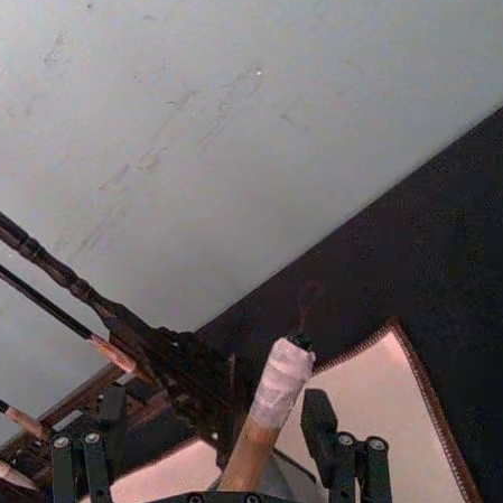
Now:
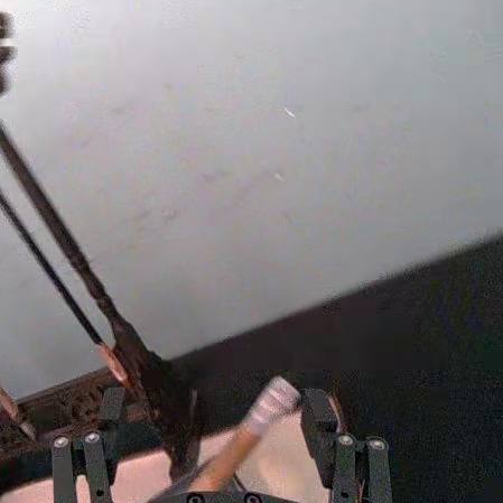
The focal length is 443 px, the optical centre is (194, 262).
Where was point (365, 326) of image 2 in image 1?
[420, 224]
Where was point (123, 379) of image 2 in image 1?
[132, 369]
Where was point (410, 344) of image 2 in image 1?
[484, 231]
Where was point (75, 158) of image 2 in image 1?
[24, 132]
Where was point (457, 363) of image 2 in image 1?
out of view
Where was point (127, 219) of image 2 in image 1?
[105, 183]
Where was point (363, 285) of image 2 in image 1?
[406, 174]
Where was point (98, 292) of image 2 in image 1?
[65, 280]
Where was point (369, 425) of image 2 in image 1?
[450, 353]
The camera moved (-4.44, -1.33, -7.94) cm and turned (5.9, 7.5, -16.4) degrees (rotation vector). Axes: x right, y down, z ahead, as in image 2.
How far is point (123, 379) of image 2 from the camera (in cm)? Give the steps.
Match in image 1: (132, 369)
Lens distortion: small
Without the rotation = (132, 369) rotated by (-5.9, -7.5, 16.4) degrees = (33, 390)
Shift in x = 33 - 123 = -90 px
Pixels from centre = 33 - 194 = -161 px
Depth = (focal length × move right - pixels from centre × move ahead) / shift = (443 × (-4.44) - (-161) × (-7.94)) / (-90) = (-1966.92 - 1278.34) / (-90) = -3245.26 / (-90) = 36.1 cm
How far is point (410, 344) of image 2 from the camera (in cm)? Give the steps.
Match in image 1: (484, 231)
Lens distortion: small
Without the rotation = (484, 231) rotated by (-5.9, -7.5, 16.4) degrees = (401, 347)
Shift in x = 401 - 410 = -9 px, too small to triangulate
Estimated depth ≈ 37.5 cm
